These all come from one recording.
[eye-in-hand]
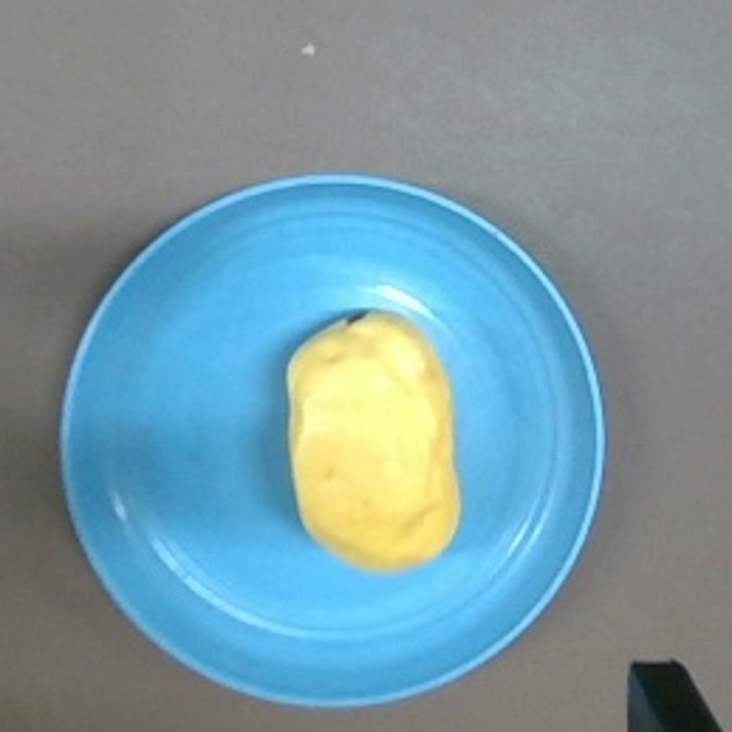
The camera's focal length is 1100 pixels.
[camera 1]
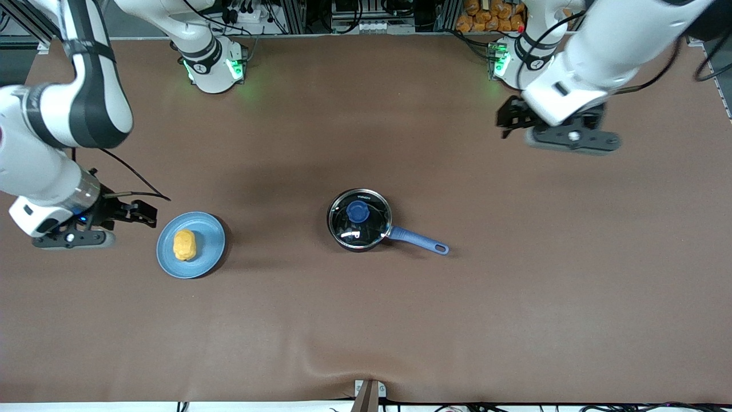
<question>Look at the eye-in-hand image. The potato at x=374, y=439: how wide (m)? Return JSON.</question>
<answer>{"result_m": 0.06}</answer>
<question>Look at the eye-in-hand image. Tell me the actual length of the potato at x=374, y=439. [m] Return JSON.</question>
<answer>{"result_m": 0.09}</answer>
